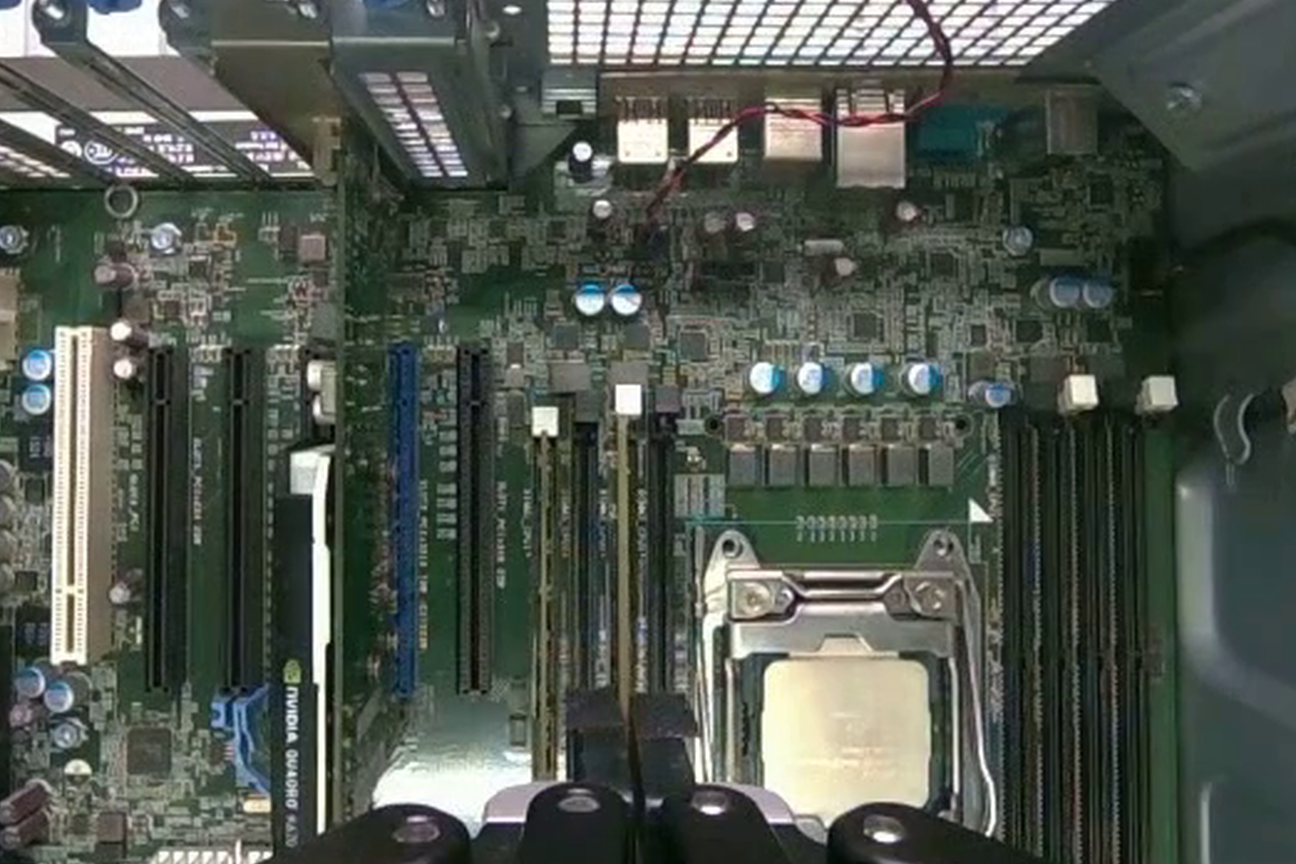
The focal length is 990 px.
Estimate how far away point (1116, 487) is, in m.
0.260
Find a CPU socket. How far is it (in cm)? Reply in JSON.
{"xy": [847, 721], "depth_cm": 25.2}
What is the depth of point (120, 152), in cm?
22.9
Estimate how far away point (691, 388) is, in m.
0.263
